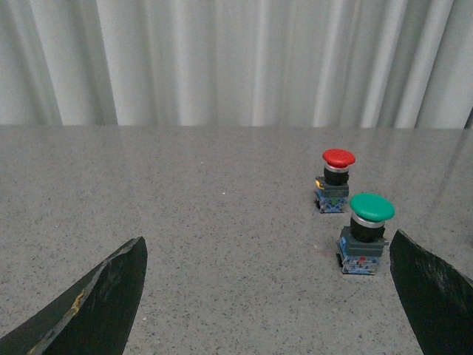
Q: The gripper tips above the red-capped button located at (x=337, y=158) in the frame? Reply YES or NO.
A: NO
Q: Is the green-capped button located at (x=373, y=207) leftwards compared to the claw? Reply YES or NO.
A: NO
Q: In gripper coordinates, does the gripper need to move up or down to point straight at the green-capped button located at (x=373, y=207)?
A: down
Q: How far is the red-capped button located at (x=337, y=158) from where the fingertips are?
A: 0.270 m
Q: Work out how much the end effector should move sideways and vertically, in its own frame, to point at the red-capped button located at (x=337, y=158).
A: right by 0.110 m, then down by 0.079 m
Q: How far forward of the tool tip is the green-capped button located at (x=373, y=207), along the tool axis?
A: 0.137 m
